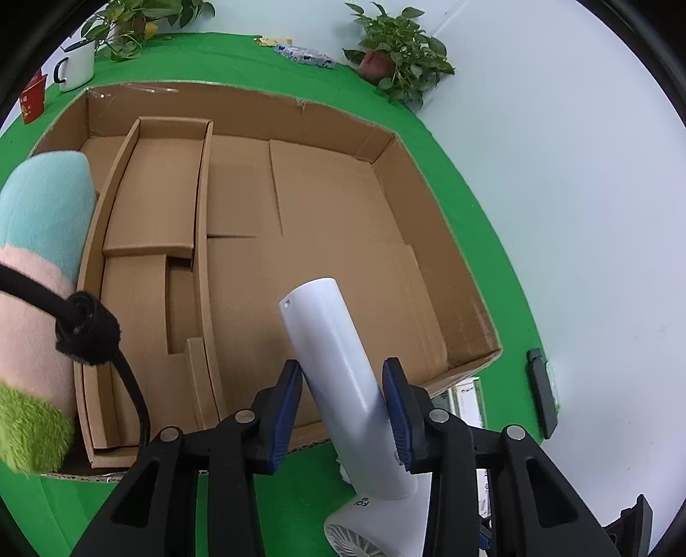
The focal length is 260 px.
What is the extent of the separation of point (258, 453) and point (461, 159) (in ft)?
2.873

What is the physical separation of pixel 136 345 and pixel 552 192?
784 millimetres

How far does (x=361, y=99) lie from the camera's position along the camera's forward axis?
0.591 meters

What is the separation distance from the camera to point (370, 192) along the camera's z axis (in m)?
0.358

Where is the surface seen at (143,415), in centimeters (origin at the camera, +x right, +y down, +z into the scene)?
(-11.0, 6.5, 10.5)

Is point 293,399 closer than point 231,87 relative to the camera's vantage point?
Yes

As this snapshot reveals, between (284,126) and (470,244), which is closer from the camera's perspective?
(284,126)

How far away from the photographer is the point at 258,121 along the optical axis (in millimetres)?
274

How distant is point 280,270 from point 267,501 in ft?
0.658

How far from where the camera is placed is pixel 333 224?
29.5cm

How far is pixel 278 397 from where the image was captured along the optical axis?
93 mm

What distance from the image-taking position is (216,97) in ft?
0.725

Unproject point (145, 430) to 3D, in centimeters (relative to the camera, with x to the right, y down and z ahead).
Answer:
(-11.0, 7.4, 10.2)

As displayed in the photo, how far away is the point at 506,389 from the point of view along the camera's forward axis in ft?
1.172

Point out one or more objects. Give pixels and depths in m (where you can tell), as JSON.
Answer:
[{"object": "cardboard divider", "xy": [201, 239], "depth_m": 0.149}, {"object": "plush toy", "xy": [38, 256]}]

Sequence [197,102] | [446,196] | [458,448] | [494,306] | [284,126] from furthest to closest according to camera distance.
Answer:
[446,196] > [494,306] > [284,126] > [197,102] > [458,448]

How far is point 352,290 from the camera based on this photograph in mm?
268

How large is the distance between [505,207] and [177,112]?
29.25 inches
